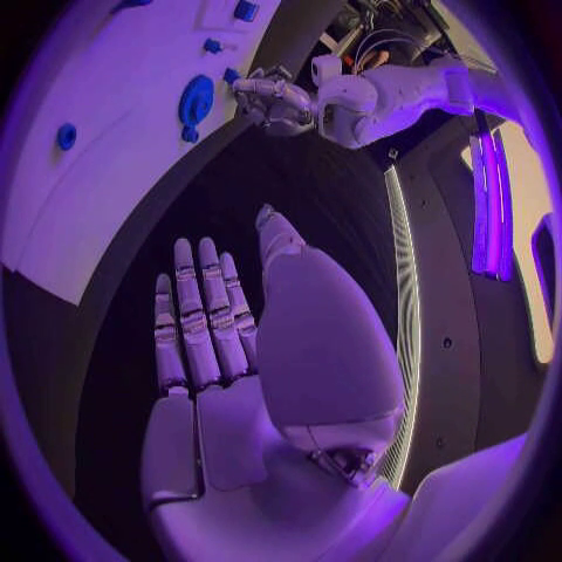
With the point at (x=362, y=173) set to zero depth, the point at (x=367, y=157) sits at 1.1 feet.
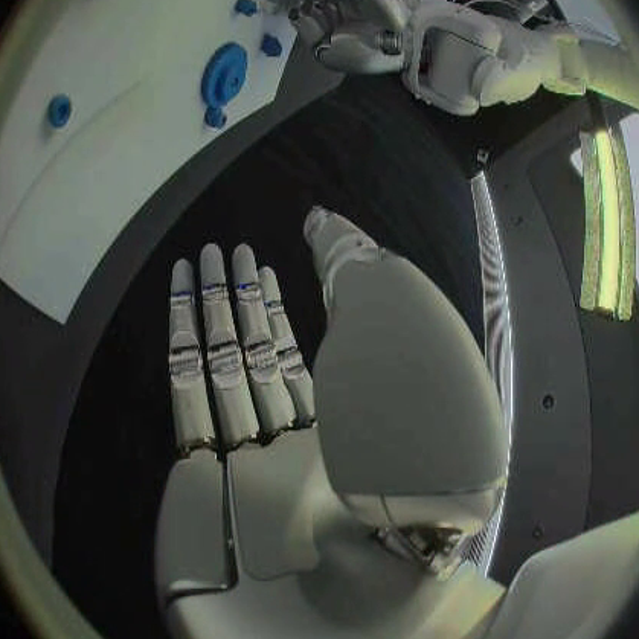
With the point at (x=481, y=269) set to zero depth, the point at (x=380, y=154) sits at -1.0 feet.
